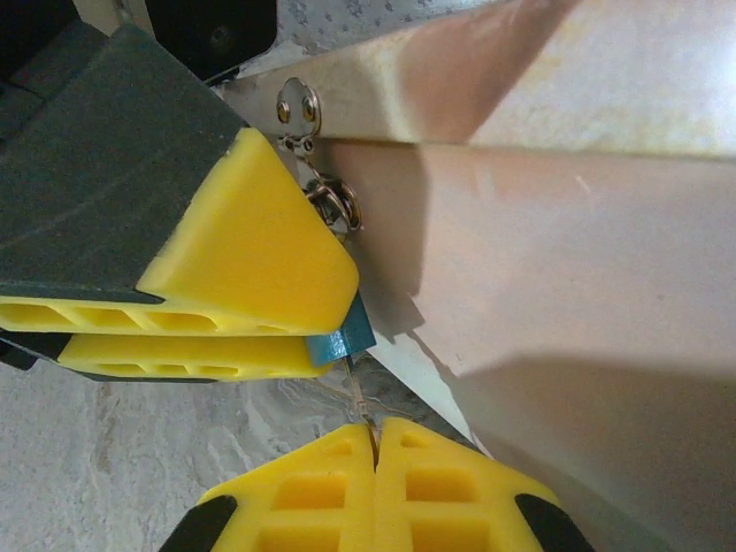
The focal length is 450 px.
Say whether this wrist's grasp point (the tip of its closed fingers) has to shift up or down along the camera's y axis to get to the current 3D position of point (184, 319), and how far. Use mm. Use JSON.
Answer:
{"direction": "up", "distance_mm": 28}

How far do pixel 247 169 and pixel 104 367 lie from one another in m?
0.07

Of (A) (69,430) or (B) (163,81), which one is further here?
(A) (69,430)

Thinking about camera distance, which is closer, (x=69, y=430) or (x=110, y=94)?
(x=110, y=94)

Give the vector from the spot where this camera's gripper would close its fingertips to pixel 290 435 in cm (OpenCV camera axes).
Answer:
(-3.7, 3.6, 10.9)

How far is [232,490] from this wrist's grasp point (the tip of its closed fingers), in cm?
3.5

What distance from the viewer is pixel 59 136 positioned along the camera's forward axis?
69 millimetres

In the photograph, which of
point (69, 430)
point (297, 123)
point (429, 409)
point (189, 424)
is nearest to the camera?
point (297, 123)

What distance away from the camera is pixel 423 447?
7.8 cm

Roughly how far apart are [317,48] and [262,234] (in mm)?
621

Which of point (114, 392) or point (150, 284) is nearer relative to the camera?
point (150, 284)

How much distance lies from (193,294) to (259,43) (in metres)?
0.12

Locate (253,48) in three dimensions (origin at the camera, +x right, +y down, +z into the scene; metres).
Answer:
(-0.038, -0.076, 0.148)

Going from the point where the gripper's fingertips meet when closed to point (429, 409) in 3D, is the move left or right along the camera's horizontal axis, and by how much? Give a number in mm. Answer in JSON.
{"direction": "right", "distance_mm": 24}

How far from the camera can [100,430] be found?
24.6 cm

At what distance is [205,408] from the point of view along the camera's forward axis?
23.1 cm

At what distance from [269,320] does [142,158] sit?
0.03 metres

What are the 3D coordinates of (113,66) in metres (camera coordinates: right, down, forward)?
(-0.044, -0.036, 0.077)

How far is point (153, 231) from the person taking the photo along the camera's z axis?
66 millimetres

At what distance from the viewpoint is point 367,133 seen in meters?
0.07

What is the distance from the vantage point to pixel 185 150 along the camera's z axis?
0.240 feet

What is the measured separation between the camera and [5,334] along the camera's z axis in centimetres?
9.3

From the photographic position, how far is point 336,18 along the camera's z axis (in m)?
0.65

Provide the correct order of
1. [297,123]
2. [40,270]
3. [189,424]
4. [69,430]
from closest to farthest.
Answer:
[40,270] → [297,123] → [189,424] → [69,430]

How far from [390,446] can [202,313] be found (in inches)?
1.54

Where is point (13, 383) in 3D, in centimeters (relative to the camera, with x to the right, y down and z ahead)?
(-24.7, 7.4, 30.7)

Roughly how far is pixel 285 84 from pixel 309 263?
39 mm
